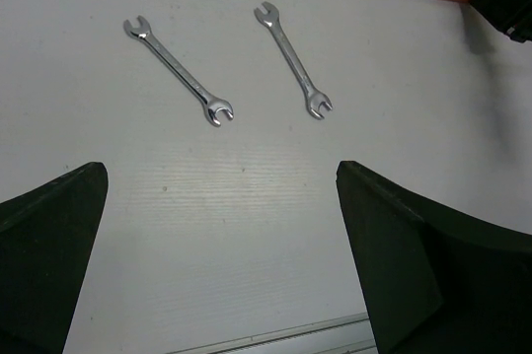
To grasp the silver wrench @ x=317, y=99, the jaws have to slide right.
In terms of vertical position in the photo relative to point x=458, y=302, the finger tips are further up.
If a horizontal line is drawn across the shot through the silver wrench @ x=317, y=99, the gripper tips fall below it.
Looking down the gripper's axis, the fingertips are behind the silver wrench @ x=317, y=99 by 21.8cm.
